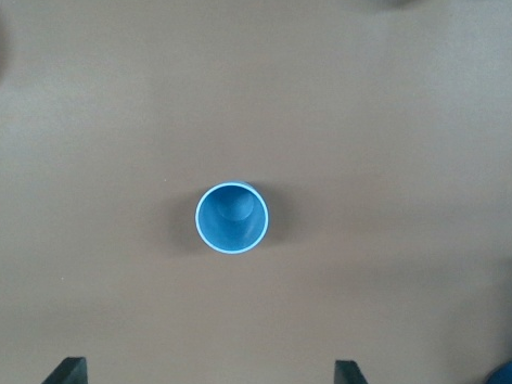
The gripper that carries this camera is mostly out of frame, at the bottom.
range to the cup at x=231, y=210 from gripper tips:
40cm.
